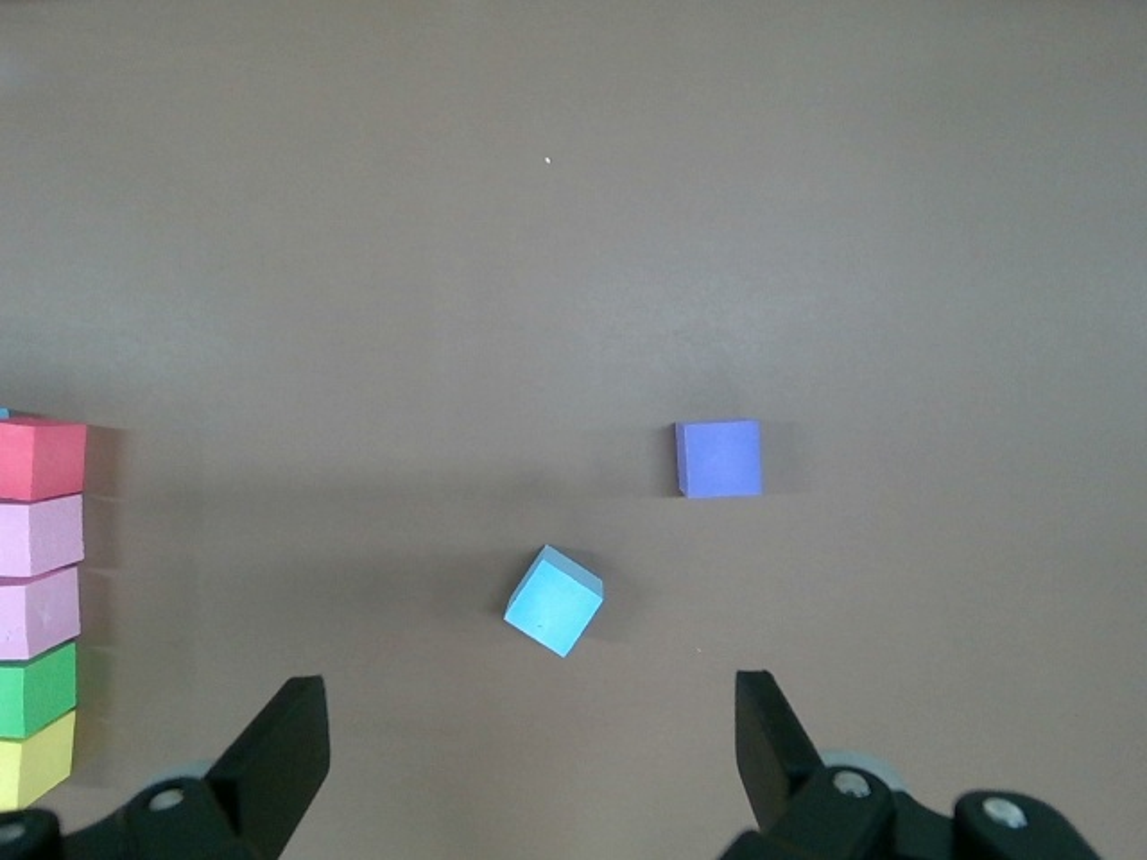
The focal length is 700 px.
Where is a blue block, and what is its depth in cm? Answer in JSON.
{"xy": [556, 601], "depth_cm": 56.1}
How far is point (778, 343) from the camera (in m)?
0.607
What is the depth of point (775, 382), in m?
0.609
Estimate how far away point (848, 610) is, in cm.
61.9
